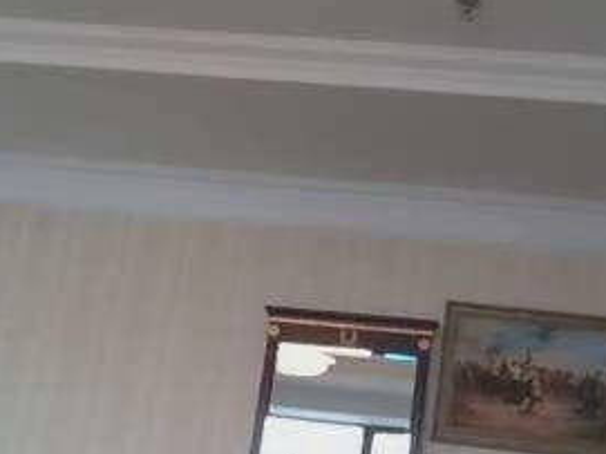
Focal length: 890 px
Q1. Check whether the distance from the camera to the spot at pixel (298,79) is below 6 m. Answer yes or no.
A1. yes

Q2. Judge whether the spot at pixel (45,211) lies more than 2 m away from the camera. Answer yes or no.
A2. yes

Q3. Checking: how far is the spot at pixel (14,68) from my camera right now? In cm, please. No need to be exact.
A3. approximately 336 cm

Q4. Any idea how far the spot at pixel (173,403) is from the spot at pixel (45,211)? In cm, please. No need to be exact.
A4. approximately 110 cm

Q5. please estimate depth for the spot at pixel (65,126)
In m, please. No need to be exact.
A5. approximately 3.82 m

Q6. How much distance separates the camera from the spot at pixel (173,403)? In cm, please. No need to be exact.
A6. approximately 384 cm

